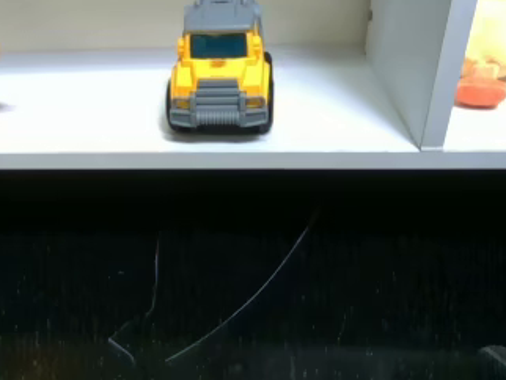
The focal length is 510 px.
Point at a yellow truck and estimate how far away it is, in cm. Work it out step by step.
Pixel: (220, 69)
Edge pixels: (177, 59), (270, 61)
Span in pixels = sqrt((270 - 177)^2 + (61 - 59)^2) = 93 px
Actual span ≈ 5.4 cm
Distance = focal length * actual span / span in pixels = 510 * 5.4 / 93 = 29.6 cm
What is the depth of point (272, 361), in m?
0.281
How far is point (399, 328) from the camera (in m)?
0.296
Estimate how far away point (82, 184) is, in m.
0.454
